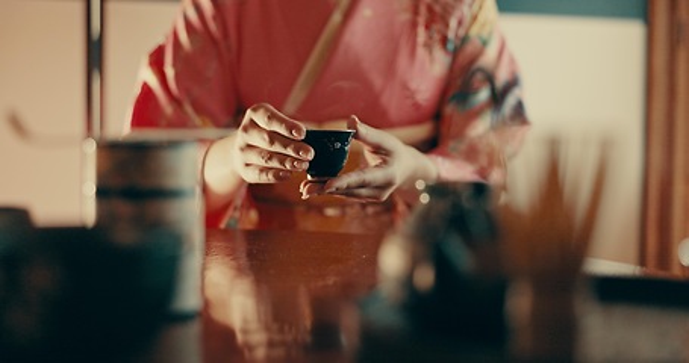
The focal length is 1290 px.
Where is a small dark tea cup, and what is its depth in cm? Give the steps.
Position in the image: (327, 152)
Edge pixels: (317, 177), (338, 130)
Apparent size = √((338 - 317)² + (177 - 130)²) = 51 px
Actual size ≈ 6.0 cm
Distance from the camera = focal length × actual size / apparent size = 1290 × 6.0 / 51 = 151.8 cm
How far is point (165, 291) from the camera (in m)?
1.056
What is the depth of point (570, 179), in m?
0.994
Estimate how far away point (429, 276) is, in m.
0.993
